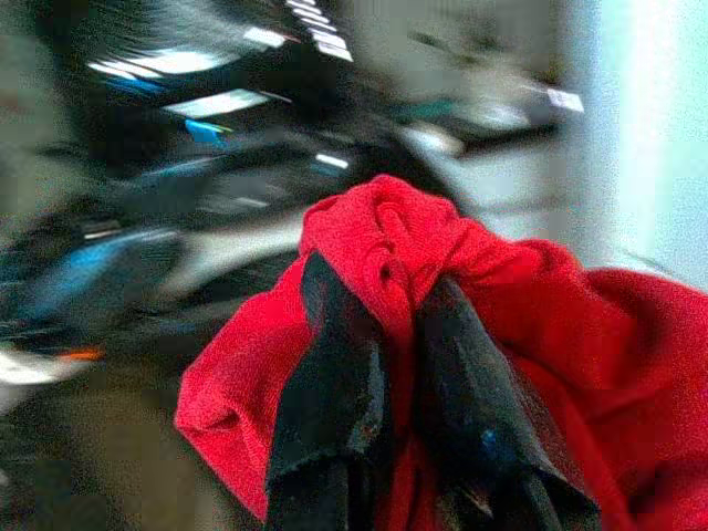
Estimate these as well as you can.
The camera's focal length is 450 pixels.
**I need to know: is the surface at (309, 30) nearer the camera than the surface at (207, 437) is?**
No

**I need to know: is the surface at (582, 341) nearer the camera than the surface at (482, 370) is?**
No

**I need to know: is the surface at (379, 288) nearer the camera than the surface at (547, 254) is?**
Yes

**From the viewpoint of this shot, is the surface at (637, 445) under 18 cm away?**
Yes

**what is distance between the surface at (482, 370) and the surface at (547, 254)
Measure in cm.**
About 5.1 cm

